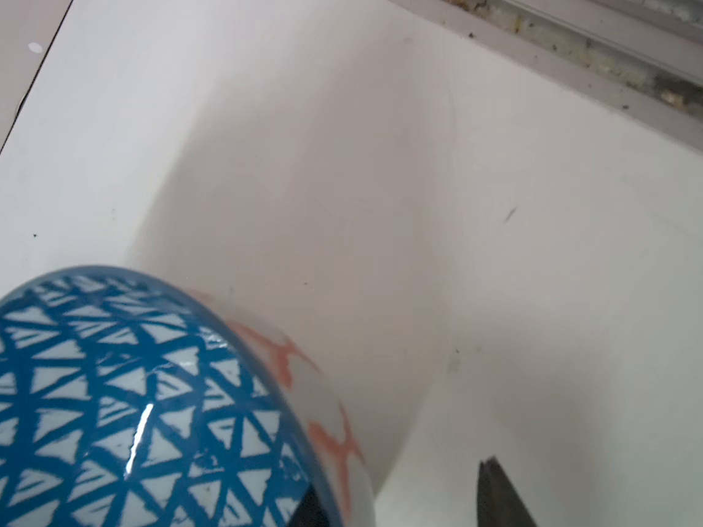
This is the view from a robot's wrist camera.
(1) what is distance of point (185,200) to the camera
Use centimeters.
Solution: Approx. 18.4 centimeters.
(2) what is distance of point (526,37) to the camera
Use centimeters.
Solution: Approx. 13.5 centimeters.
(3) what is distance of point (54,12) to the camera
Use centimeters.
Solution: Approx. 29.3 centimeters.
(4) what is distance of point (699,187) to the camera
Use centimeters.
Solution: Approx. 8.7 centimeters.
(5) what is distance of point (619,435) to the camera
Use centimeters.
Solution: Approx. 9.3 centimeters.
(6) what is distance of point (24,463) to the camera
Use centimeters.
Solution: Approx. 12.5 centimeters.
